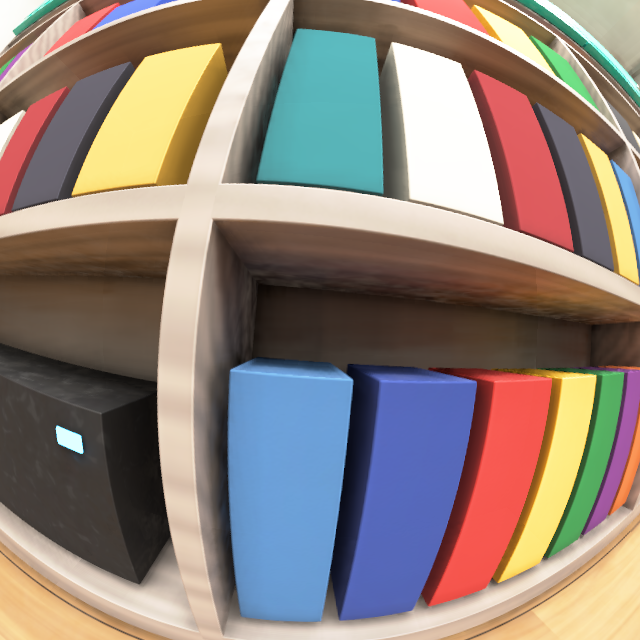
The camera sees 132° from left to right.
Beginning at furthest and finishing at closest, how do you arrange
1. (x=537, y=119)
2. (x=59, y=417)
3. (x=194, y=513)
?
(x=537, y=119)
(x=59, y=417)
(x=194, y=513)

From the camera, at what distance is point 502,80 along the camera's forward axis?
0.296m

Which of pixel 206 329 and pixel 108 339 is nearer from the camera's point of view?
pixel 206 329

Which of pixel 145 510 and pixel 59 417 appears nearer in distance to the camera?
pixel 59 417

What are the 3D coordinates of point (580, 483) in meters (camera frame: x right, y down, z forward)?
(0.366, 0.230, 0.215)

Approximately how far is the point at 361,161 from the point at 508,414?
0.876ft

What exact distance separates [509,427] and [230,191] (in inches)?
12.26

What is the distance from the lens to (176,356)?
16.1 cm

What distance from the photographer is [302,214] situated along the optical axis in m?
0.173

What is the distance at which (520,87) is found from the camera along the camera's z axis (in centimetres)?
29.3

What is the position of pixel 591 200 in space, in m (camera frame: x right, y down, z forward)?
(0.409, -0.180, 0.244)

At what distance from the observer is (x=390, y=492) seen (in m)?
0.195

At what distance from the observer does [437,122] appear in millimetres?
223

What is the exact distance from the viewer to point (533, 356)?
1.411ft

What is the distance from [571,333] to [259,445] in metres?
0.669

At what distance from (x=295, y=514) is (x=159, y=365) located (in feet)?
0.518

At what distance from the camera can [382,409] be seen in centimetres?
19.9

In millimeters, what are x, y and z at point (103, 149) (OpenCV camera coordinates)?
(-233, -184, 193)

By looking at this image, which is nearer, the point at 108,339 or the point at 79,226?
the point at 79,226

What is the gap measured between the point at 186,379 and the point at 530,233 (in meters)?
0.340

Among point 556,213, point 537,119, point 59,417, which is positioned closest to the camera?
point 59,417

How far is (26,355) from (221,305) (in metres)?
0.483

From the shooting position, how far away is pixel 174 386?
0.159m
